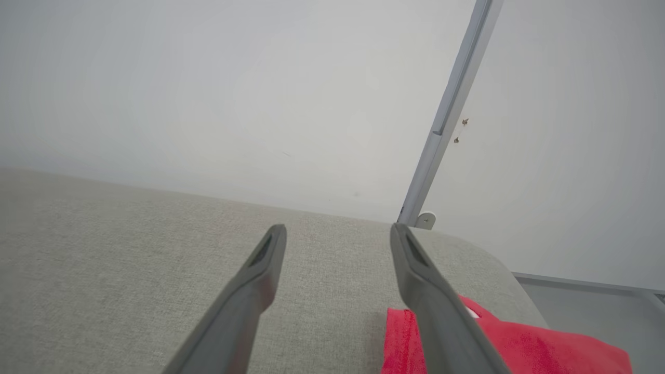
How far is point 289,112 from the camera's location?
17.38 inches

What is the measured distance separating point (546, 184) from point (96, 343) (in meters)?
0.776

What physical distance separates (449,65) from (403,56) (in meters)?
0.076

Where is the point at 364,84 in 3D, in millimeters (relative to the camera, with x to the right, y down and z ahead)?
(53, -201, 419)

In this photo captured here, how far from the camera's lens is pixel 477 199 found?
1.921 ft

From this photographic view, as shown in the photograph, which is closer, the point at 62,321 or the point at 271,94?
the point at 62,321

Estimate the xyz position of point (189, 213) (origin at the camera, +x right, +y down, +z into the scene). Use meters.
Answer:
(-0.177, 0.008, 0.317)

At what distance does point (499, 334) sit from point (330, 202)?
0.389 m

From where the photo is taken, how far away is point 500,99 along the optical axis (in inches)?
18.55

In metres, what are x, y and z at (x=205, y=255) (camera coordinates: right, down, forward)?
(-0.129, 0.049, 0.259)

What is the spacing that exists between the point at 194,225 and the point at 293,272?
0.440 feet

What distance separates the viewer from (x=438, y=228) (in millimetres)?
631

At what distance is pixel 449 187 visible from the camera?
56.9 cm

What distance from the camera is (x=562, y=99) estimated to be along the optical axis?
0.471m

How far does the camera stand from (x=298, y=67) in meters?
0.405

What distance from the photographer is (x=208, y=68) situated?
40.4cm

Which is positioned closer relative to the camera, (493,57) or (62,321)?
(62,321)

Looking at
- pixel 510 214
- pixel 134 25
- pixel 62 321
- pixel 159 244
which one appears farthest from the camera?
pixel 510 214

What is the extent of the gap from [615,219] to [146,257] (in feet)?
3.234

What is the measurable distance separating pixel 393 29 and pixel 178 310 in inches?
17.58

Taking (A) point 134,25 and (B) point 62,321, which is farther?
(A) point 134,25

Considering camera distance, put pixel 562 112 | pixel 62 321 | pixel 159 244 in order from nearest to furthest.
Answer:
pixel 62 321, pixel 159 244, pixel 562 112

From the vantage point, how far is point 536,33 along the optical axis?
0.412m
